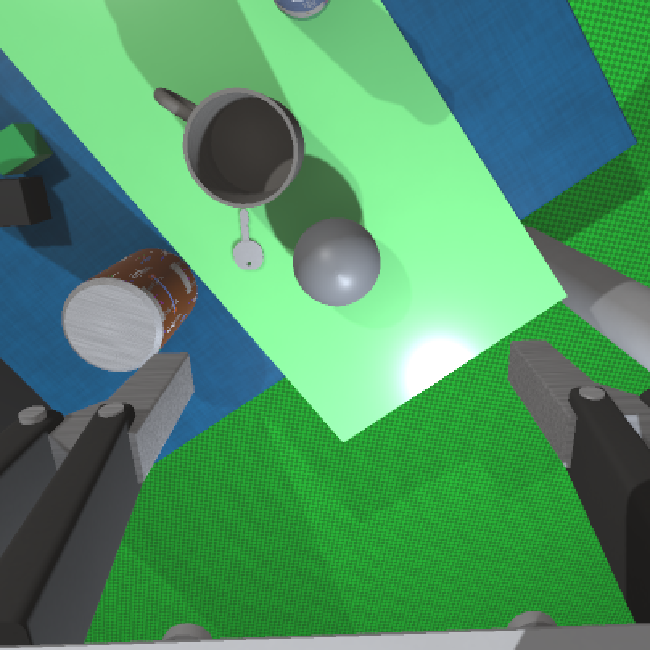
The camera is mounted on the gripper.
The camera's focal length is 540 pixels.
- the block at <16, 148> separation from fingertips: 42.3 centimeters
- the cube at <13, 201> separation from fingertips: 42.1 centimeters
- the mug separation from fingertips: 36.9 centimeters
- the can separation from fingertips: 30.1 centimeters
